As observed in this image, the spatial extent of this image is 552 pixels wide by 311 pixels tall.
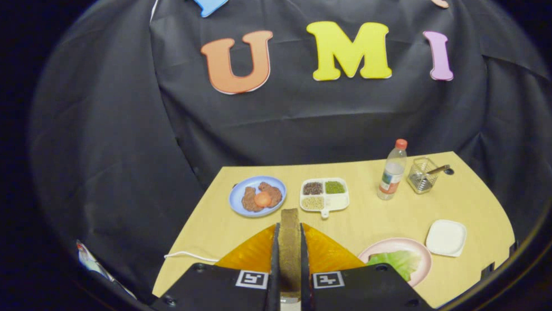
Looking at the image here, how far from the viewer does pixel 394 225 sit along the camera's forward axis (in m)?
0.395

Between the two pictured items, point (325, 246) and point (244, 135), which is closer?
point (325, 246)

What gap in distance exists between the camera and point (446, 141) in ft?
2.202

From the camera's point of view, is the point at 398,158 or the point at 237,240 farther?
the point at 237,240

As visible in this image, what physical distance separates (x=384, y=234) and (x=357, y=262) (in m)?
0.440

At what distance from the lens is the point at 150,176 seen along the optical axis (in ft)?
2.235

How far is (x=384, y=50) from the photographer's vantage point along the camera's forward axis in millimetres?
532

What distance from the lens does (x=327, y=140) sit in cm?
80.1

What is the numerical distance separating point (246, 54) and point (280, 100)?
28.3cm

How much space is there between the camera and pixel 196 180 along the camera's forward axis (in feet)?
3.134

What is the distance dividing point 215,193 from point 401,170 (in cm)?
66.5

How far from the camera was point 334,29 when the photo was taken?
0.525 m

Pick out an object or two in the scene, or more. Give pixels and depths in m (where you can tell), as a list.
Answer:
- white cable [203,258]
- white square dish [446,238]
- wire basket [423,175]
- pink plate [420,251]: 0.270 m
- blue plate [239,194]: 0.625 m
- plastic bottle [393,170]: 0.434 m

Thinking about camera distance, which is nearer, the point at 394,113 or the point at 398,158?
the point at 398,158

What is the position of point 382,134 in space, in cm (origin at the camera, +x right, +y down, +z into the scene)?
(50.9, -11.1, 74.8)

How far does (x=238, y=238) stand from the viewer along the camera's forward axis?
0.468 metres

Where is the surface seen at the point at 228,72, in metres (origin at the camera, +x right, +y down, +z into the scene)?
(-0.217, -0.399, 0.679)

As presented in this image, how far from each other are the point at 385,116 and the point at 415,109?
180 mm
